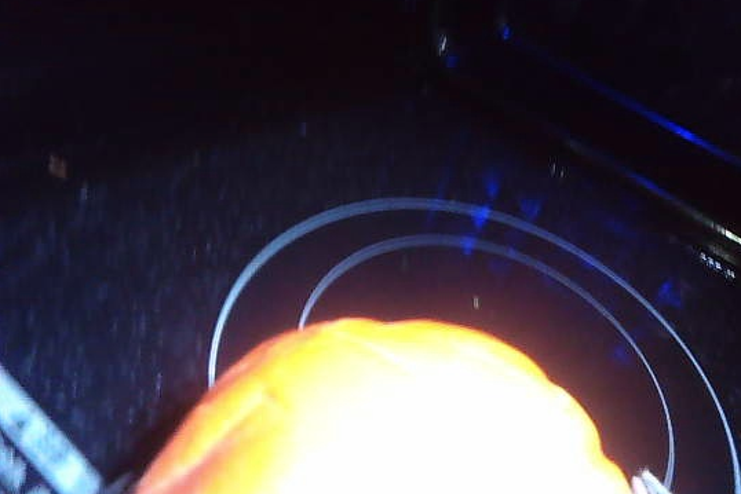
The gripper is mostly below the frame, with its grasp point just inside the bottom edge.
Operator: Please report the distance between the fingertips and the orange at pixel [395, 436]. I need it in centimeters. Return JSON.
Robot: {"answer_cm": 2.4}
